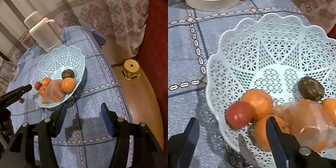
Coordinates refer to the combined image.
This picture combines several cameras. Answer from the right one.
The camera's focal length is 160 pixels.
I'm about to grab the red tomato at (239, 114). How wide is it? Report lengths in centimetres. The estimated width of the red tomato at (239, 114) is 3.2 cm.
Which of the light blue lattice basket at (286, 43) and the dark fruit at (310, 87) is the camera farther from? Comparing the dark fruit at (310, 87) and the light blue lattice basket at (286, 43), the more distant object is the light blue lattice basket.
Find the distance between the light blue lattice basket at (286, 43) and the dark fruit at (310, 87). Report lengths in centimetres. distance from the light blue lattice basket at (286, 43) to the dark fruit at (310, 87) is roughly 8.2 cm
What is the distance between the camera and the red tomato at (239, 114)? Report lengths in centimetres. From the lens, the red tomato at (239, 114) is about 15.8 cm away.
